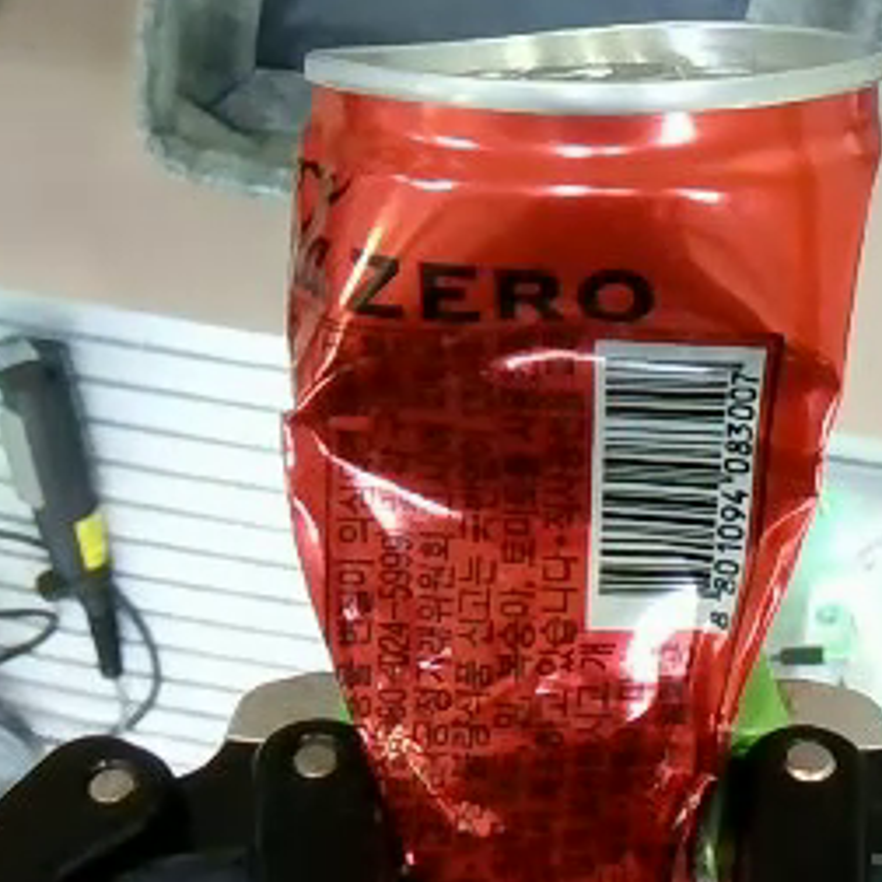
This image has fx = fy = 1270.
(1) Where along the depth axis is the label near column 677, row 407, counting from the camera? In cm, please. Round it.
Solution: Roughly 9 centimetres.
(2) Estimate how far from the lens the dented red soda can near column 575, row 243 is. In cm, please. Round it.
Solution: Roughly 9 centimetres.
